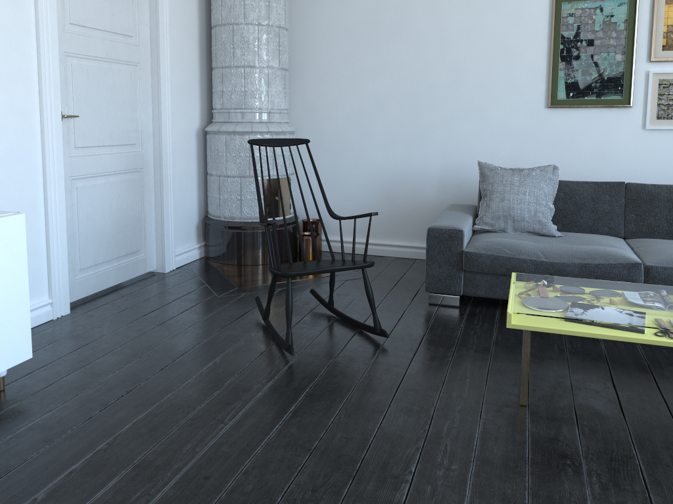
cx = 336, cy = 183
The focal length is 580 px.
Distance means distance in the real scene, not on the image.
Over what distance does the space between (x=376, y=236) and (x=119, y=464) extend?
3.12 m

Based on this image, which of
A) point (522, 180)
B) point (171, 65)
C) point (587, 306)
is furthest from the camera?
point (587, 306)

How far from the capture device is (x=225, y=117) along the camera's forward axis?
442 centimetres

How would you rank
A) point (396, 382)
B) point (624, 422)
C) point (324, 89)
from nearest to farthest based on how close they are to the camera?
1. point (624, 422)
2. point (396, 382)
3. point (324, 89)

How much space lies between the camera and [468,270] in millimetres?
3394

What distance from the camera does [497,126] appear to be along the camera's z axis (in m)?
4.39

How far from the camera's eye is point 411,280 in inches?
160

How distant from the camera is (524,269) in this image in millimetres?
3278

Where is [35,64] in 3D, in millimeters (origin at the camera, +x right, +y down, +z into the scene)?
(-1588, -627, 3057)

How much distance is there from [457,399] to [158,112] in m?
2.83

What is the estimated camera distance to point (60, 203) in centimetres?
322

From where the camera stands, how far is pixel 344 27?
469 cm

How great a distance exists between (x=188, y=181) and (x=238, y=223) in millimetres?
519

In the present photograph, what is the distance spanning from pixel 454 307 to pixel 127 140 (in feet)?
7.78

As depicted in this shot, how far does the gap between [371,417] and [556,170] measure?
2341mm

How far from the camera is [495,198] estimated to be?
12.4 ft

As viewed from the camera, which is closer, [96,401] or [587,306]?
[96,401]

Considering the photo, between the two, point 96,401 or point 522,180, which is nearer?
point 96,401

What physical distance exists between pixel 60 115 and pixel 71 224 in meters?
0.65

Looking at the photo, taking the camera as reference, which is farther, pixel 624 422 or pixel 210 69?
pixel 210 69

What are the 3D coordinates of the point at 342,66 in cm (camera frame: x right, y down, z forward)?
(5, -95, 473)

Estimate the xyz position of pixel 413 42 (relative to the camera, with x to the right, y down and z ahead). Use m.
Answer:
(0.60, -1.10, 4.53)

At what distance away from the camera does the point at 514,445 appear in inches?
78.7
